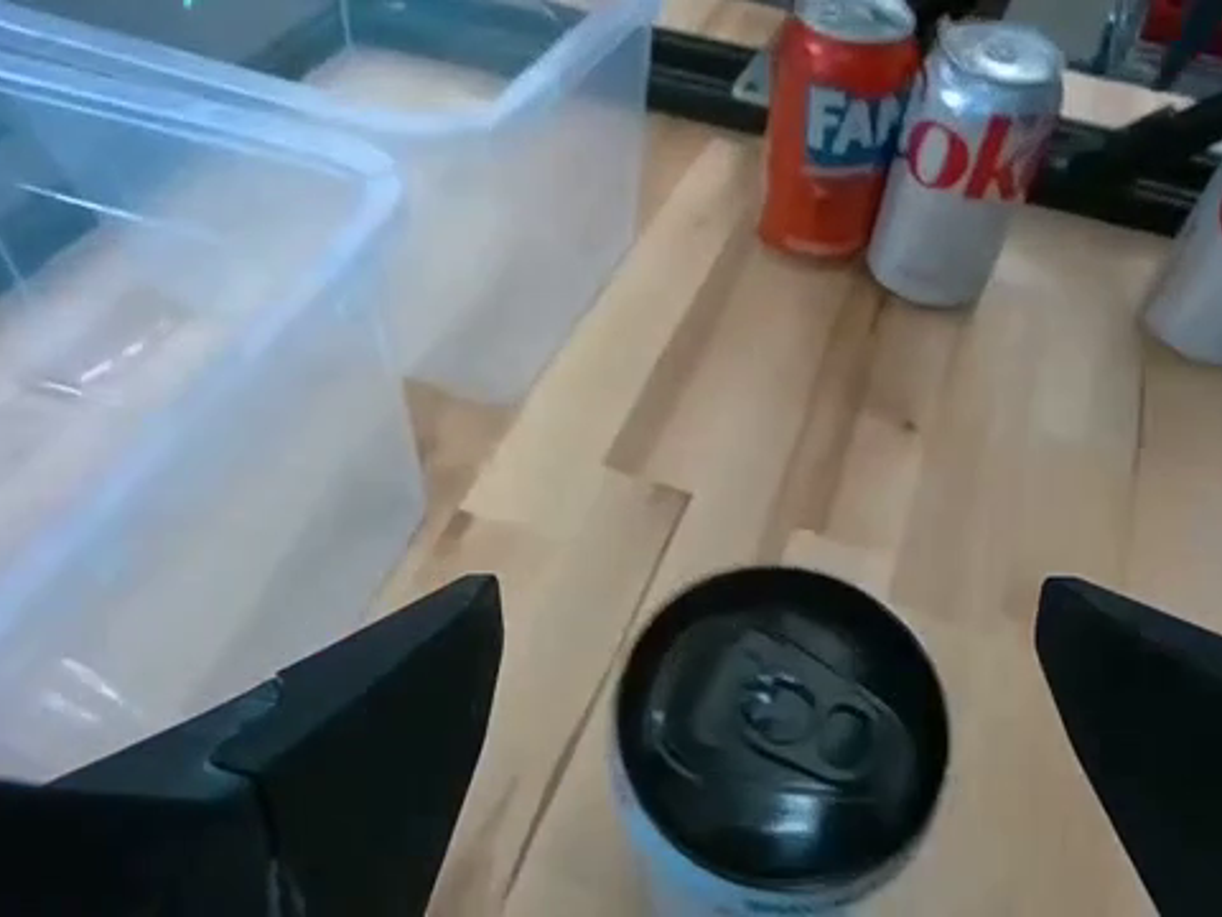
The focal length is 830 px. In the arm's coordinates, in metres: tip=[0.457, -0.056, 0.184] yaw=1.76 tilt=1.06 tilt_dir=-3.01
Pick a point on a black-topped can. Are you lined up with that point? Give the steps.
Black-topped can: at (780, 739)
Spot straight below the gripper: (749, 698)
Error right in the picture ~ 0.004 m
Error up in the picture ~ -0.007 m
Picture right, in the arm's axes = (cos(yaw), sin(yaw)) = (cos(1.76), sin(1.76)) = (-0.188, 0.982)
Picture up, in the arm's axes = (-sin(yaw), cos(yaw)) = (-0.982, -0.188)
Move = error right * picture right + error up * picture up = 0.004 * (-0.188, 0.982) + (-0.007) * (-0.982, -0.188) = (0.006, 0.005) m
New position = tip + move = (0.457, -0.056) + (0.006, 0.005) = (0.463, -0.051) m
Distance to move = sqrt(0.006**2 + 0.005**2) = 0.008 m
Lined up (within 0.02 m)? 0.008 < 0.02, so yes
